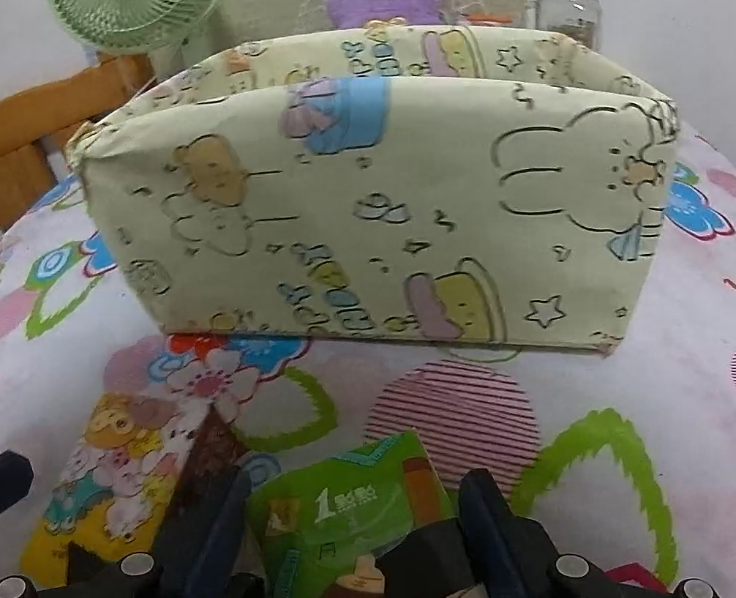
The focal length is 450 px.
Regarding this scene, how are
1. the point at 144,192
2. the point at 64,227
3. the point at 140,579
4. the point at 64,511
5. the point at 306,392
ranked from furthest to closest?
the point at 64,227 → the point at 306,392 → the point at 144,192 → the point at 64,511 → the point at 140,579

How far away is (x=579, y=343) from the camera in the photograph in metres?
0.150

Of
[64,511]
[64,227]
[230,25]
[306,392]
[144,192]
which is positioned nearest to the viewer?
[64,511]

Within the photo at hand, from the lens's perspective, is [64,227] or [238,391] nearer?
[238,391]

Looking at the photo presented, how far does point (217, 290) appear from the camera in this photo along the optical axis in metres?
0.160

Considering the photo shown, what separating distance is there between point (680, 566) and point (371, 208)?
14.1cm

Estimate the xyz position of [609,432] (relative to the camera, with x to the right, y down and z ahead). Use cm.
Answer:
(8.1, 4.2, 13.0)

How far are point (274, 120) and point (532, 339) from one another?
11.1 centimetres

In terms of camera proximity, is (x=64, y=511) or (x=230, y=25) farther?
(x=230, y=25)

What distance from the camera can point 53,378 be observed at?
179 millimetres

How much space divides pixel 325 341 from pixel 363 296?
0.033 metres

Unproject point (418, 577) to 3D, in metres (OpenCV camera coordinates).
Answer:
(0.011, 0.058, 0.081)

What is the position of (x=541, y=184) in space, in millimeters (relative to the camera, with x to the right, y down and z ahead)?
(46, -32, 113)

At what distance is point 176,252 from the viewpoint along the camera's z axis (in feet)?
0.486

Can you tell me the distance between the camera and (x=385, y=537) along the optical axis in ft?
0.295

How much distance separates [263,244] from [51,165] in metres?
0.854

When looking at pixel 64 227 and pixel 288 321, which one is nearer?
pixel 288 321

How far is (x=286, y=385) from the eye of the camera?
0.161m

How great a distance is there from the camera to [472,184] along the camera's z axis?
117 millimetres

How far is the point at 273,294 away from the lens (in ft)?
0.516

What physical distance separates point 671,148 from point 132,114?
189mm

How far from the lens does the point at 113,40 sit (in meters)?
0.375

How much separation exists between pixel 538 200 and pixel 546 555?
89 mm
